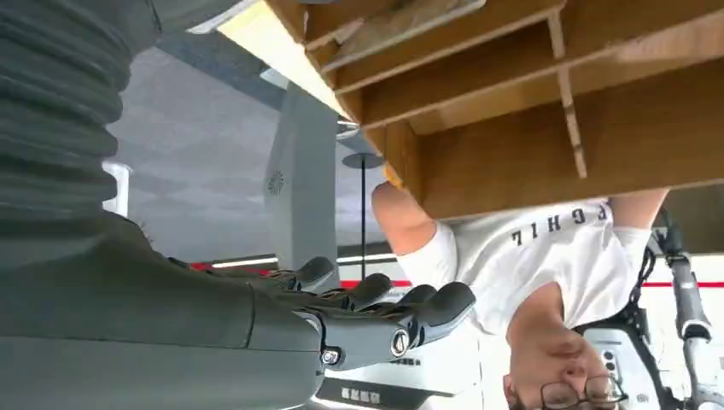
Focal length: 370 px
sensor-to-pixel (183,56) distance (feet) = 5
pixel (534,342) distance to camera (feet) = 2
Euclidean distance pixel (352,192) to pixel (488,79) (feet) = 10
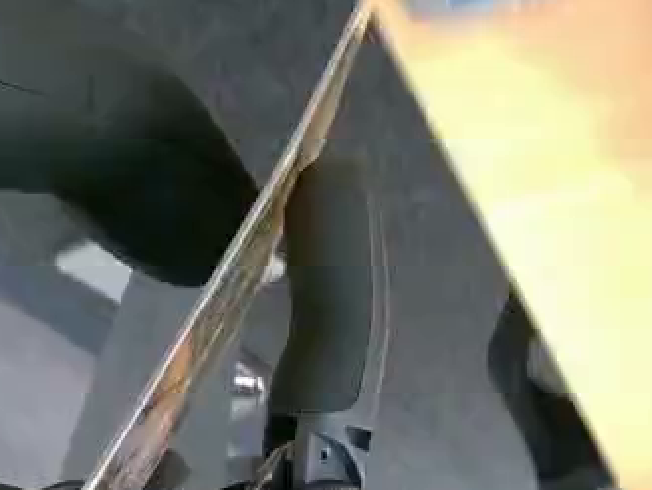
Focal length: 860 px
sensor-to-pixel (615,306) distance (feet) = 1
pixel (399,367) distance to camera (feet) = 6
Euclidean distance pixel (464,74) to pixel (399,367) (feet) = 6
